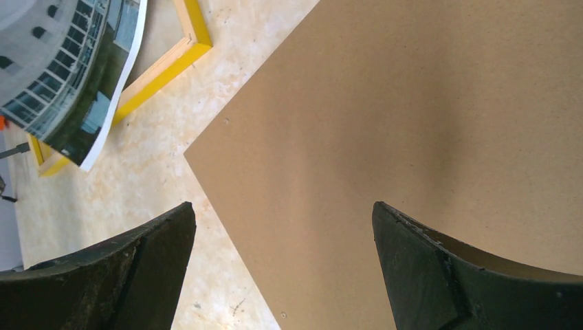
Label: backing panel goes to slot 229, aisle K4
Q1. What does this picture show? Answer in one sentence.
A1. It shows a gripper's view of a plain brown board on a light work surface, beside a yellow frame and a curled print.

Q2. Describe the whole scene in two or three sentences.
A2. A flat brown board lies on a pale, speckled work surface, with two dark gripper fingers reaching in from the bottom of the view. At the upper left, a curled printed picture of a building lies over part of a yellow frame with bare wood showing on its inner edges.

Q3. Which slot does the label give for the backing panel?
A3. Slot 229

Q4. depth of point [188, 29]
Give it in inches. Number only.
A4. 11

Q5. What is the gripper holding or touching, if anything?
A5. The gripper's fingers are open and nothing is held between them.

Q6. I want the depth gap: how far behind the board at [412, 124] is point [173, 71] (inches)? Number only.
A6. 4

